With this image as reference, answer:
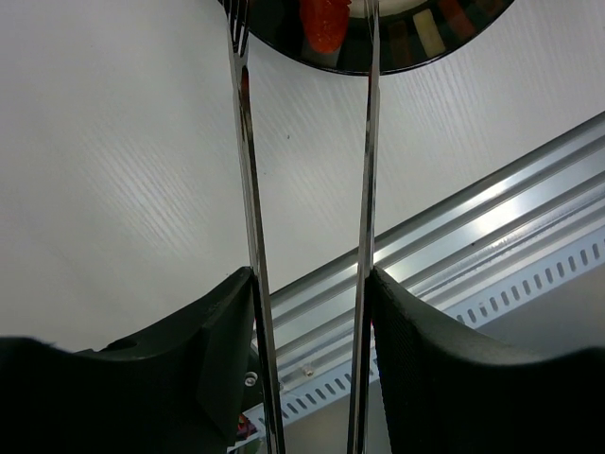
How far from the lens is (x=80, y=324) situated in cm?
31.0

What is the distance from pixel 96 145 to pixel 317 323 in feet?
0.733

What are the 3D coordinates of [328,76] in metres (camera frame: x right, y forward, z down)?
(0.014, 0.247, -0.102)

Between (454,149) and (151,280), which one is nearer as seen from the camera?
(454,149)

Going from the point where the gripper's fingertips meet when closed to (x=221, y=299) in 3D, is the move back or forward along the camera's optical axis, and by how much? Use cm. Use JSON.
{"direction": "back", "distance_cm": 4.2}

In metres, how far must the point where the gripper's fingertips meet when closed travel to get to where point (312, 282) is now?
0.167

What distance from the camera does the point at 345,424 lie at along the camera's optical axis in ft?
1.300

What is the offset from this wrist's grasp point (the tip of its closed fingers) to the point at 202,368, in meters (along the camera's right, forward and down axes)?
(-0.024, -0.070, 0.011)

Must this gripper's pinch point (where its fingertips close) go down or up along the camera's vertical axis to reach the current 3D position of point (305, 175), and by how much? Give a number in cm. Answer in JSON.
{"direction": "up", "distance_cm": 5.8}

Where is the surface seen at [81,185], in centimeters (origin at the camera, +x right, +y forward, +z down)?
(-16.1, 26.1, -3.0)

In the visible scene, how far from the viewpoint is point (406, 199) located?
0.953ft

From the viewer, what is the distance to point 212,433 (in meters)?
0.087

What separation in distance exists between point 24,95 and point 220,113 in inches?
4.87

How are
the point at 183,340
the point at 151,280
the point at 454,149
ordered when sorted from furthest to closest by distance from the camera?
the point at 151,280, the point at 454,149, the point at 183,340

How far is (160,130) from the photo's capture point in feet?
0.822

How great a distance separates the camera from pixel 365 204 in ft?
0.948

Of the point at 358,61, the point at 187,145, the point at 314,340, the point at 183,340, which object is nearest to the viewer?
the point at 183,340

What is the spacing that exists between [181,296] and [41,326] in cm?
12.1

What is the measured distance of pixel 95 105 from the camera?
240mm

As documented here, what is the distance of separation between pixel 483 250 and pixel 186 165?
0.824ft

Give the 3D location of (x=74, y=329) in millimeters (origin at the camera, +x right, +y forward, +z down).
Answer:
(-198, 311, 87)

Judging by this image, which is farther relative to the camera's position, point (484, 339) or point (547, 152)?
point (547, 152)

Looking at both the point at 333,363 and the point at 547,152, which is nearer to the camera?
the point at 547,152

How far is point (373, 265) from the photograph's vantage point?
1.017ft

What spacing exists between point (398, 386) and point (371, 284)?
0.164ft

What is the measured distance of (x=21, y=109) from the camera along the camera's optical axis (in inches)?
9.32

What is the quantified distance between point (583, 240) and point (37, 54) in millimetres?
435
